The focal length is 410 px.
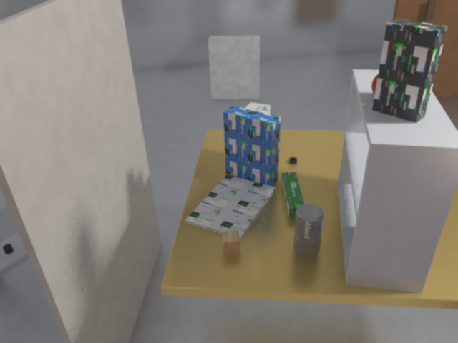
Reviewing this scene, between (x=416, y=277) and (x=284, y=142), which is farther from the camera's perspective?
(x=284, y=142)

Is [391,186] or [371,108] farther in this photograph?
[371,108]

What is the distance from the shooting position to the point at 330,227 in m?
1.095

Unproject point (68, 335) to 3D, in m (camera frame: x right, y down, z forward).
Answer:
(-0.419, 0.428, 1.061)

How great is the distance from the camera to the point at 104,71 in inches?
49.75

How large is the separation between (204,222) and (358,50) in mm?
4018

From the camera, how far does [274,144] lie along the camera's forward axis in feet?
3.922

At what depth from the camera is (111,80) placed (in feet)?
4.320

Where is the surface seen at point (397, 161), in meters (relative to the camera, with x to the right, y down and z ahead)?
(0.306, -0.019, 0.740)

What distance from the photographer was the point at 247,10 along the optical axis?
4.098 metres

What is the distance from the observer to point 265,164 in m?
1.226

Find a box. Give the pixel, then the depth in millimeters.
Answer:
(291, 192), 1176 millimeters

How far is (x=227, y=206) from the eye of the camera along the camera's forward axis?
1.169 m

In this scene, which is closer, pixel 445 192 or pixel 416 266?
pixel 445 192

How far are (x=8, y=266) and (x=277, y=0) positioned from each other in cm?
344.4

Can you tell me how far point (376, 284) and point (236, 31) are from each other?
3702mm

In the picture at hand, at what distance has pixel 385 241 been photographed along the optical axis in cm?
84.4

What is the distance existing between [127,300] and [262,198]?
69.8 cm
